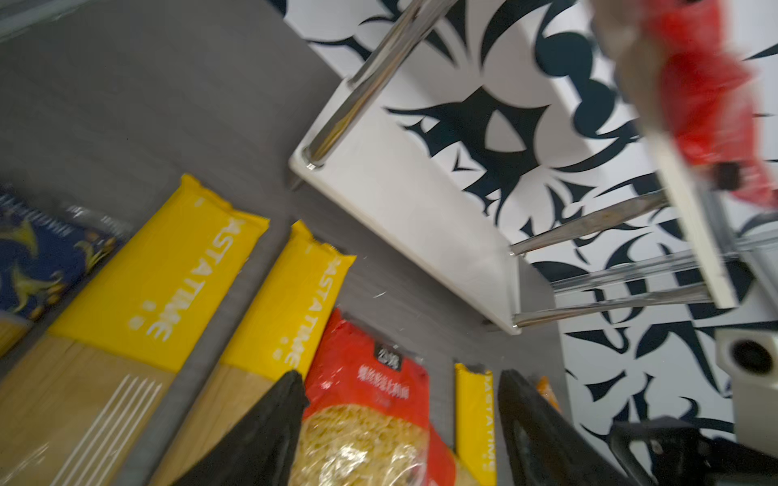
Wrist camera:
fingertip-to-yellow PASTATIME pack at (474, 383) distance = 0.423 m
